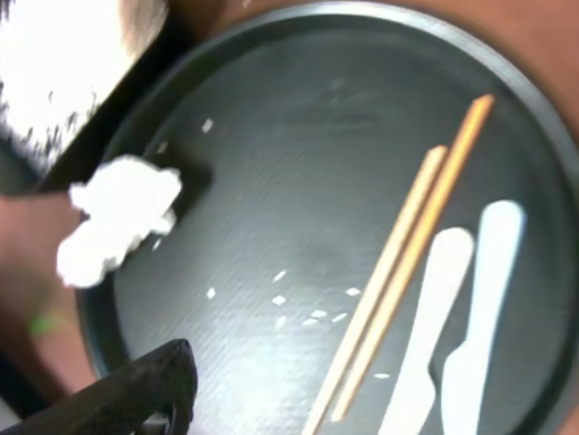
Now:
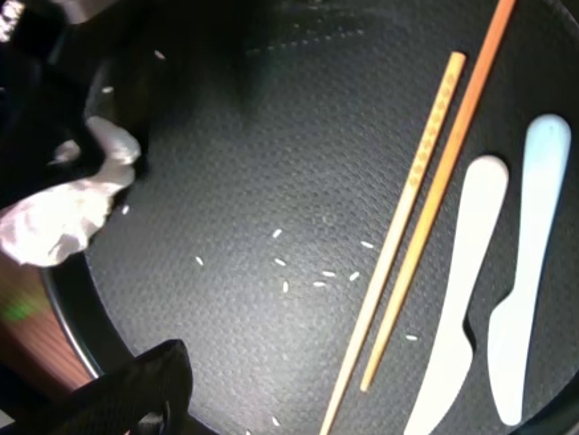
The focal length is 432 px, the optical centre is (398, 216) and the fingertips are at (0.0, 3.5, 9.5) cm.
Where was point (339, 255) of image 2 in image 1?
[329, 299]
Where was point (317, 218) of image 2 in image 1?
[315, 265]
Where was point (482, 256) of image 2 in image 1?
[448, 310]
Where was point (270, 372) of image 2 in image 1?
[256, 398]
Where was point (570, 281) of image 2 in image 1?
[518, 338]
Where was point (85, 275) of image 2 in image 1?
[111, 297]
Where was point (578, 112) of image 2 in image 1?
[528, 200]
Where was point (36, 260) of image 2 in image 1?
[78, 281]
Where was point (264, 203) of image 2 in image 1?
[272, 249]
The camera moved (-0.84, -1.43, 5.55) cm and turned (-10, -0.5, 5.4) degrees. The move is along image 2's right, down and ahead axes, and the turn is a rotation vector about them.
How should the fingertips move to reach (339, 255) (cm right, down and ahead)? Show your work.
Match in image 1: (329, 299)
Lens distortion: small
Corrected for the turn = (329, 299) rotated by (10, 0.5, -5.4) degrees = (339, 228)
Disparity in y = 228 - 255 = -27 px
Pixels from centre = 228 - 216 = 12 px
Depth = (focal length * move down - pixels from centre * move ahead) / disparity = (432 * (-1.43) - 12 * 5.55) / (-27) = (-617.76 - 66.6) / (-27) = -684.36 / (-27) = 25.3 cm
Right of the camera = (x - centre x) * depth / focal length = (339 - 398) * 25.3 / 432 = -3.5 cm
Down from the camera = (y - centre y) * depth / focal length = (255 - 216) * 25.3 / 432 = 2.3 cm
Offset = (right, down, depth) - fingertips = (-3.5, 2.3, 25.3) - (0.0, 3.5, 9.5) = (-3.5, -1.2, 15.8) cm
Between the fingers? no
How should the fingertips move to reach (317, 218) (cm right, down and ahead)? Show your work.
Match in image 1: (315, 265)
Lens distortion: small
Corrected for the turn = (315, 265) rotated by (10, 0.5, -5.4) degrees = (321, 197)
Disparity in y = 197 - 218 = -21 px
Pixels from centre = 197 - 216 = -19 px
Depth = (focal length * move down - pixels from centre * move ahead) / disparity = (432 * (-1.43) - (-19) * 5.55) / (-21) = (-617.76 - (-105.45)) / (-21) = -512.31 / (-21) = 24.4 cm
Right of the camera = (x - centre x) * depth / focal length = (317 - 398) * 24.4 / 432 = -4.6 cm
Down from the camera = (y - centre y) * depth / focal length = (218 - 216) * 24.4 / 432 = 0.1 cm
Offset = (right, down, depth) - fingertips = (-4.6, 0.1, 24.4) - (0.0, 3.5, 9.5) = (-4.6, -3.4, 14.9) cm
Between the fingers? no
